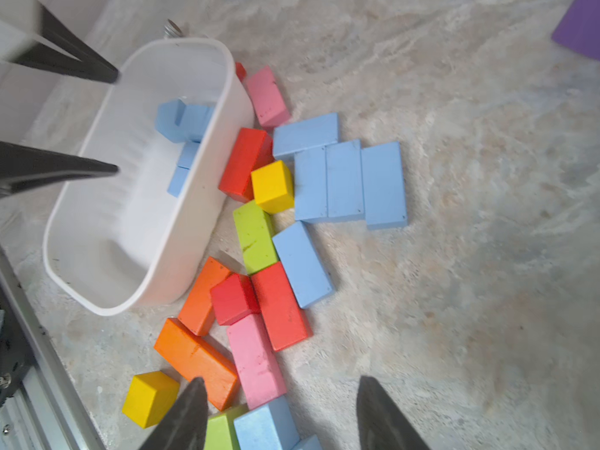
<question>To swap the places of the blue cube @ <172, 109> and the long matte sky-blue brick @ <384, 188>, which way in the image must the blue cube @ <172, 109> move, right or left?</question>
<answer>right</answer>
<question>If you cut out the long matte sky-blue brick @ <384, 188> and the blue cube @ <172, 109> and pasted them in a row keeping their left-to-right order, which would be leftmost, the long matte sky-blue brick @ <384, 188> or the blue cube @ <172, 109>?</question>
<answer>the blue cube</answer>
